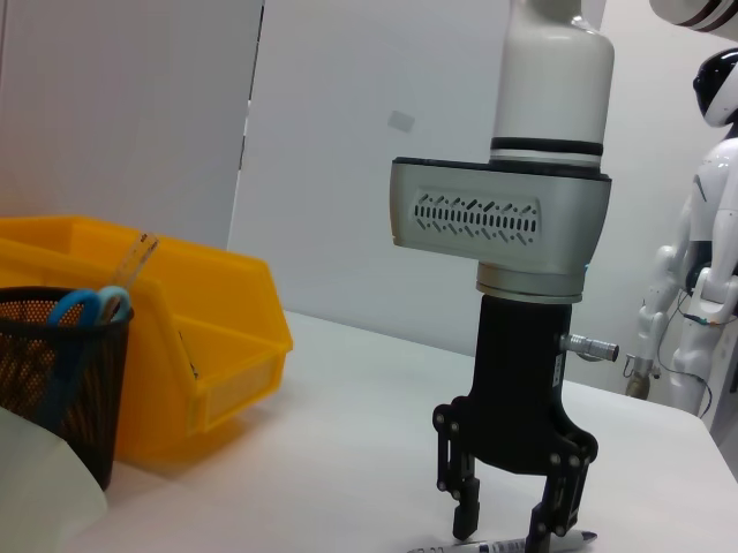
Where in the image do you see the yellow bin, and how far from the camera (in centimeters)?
(220, 334), 54.9 centimeters

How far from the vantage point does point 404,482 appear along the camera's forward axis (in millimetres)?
482

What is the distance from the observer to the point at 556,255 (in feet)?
1.080

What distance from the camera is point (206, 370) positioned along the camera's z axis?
553mm

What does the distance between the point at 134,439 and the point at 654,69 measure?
218.0 cm

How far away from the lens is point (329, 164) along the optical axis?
2.847 ft

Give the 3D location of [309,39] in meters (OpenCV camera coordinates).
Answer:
(-0.063, -0.289, 0.852)

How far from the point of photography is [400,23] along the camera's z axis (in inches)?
32.45

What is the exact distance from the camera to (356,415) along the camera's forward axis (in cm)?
58.8

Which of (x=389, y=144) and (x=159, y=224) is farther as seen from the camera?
(x=389, y=144)

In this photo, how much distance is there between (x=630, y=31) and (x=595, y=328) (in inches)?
37.43

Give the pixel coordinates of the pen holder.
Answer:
(57, 370)

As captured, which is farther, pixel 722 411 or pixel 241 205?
pixel 722 411

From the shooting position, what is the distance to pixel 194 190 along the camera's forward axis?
804mm

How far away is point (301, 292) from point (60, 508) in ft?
1.981

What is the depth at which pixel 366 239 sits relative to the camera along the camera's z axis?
0.869m

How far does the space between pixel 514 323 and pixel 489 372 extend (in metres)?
0.031

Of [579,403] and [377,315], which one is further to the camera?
[377,315]

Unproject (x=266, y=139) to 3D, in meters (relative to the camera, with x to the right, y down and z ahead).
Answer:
(-0.118, -0.174, 0.881)
